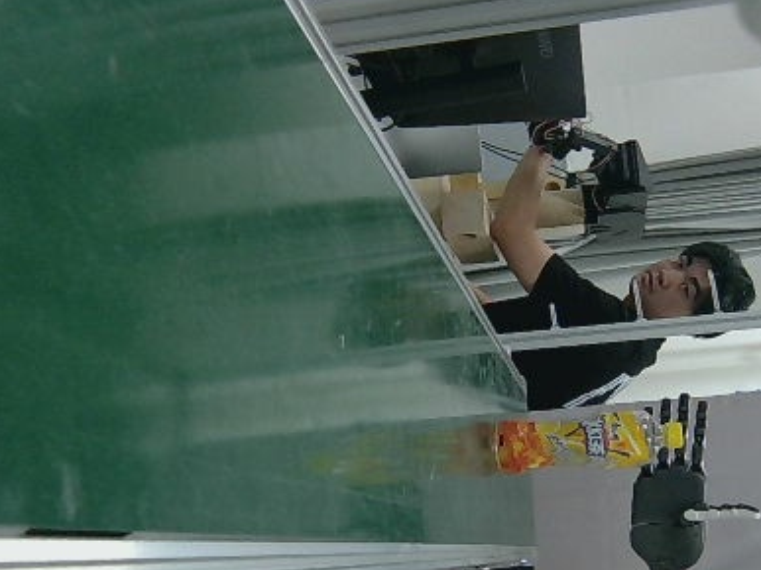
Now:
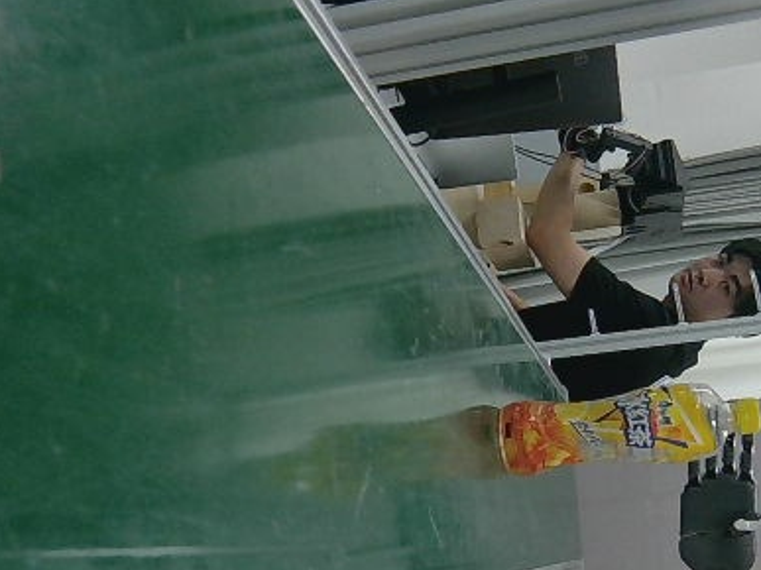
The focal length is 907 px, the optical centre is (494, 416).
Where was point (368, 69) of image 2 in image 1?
[334, 40]
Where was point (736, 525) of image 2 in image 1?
[686, 516]
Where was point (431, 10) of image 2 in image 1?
out of view
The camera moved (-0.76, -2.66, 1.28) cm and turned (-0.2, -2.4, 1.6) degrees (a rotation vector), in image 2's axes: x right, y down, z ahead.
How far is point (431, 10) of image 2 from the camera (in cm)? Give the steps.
Match in image 1: out of view, so can't triangulate
Depth ≈ 64.3 cm
